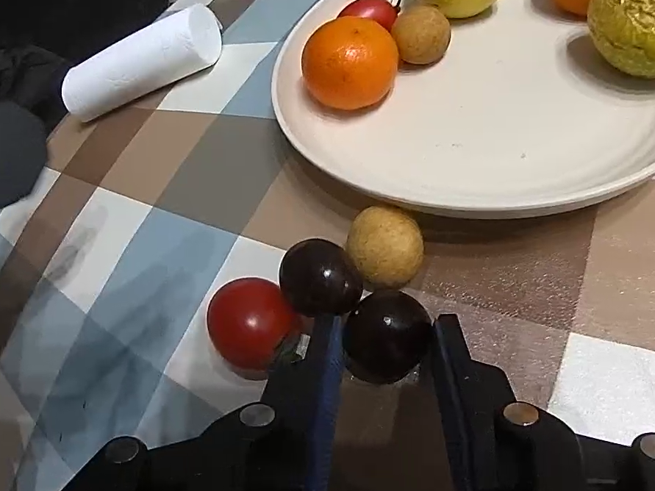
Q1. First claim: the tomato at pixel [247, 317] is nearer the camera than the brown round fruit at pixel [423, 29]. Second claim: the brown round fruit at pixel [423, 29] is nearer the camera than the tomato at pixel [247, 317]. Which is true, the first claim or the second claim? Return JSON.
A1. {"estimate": "the first claim"}

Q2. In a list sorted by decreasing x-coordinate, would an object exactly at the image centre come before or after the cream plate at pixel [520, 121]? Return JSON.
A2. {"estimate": "after"}

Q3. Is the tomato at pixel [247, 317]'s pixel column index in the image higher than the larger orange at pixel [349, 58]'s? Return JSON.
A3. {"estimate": "no"}

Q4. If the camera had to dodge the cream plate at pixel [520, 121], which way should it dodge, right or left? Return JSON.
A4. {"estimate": "left"}

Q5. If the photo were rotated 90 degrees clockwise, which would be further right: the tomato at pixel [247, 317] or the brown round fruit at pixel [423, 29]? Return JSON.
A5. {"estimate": "the brown round fruit"}

